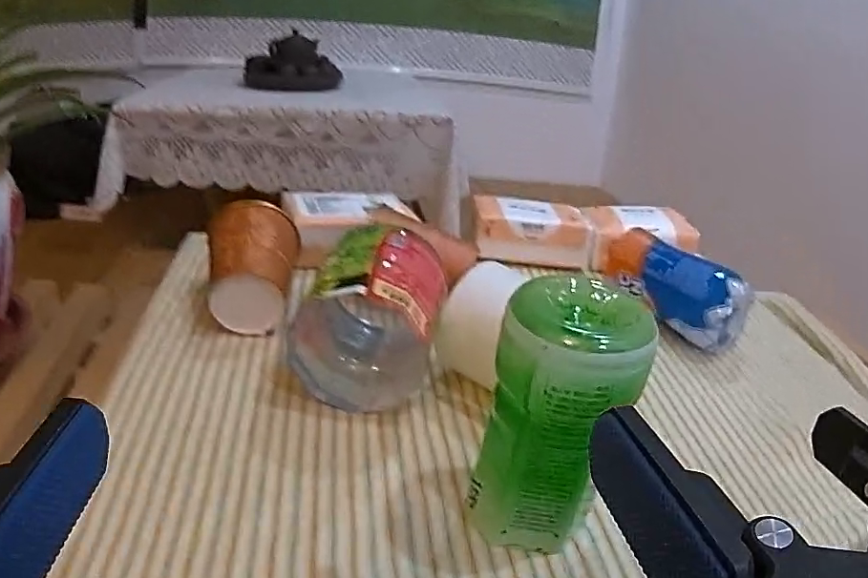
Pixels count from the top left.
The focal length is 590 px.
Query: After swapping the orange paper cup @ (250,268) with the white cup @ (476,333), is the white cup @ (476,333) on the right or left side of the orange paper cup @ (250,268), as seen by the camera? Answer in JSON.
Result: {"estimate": "left"}
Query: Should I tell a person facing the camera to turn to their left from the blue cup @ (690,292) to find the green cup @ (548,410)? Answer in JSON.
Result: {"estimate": "no"}
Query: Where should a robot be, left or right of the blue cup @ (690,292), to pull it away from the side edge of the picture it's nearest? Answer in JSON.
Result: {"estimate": "left"}
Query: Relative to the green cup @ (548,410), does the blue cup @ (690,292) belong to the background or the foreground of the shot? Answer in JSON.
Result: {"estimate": "the background"}
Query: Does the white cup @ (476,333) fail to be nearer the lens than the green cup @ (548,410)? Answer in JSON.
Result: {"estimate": "yes"}
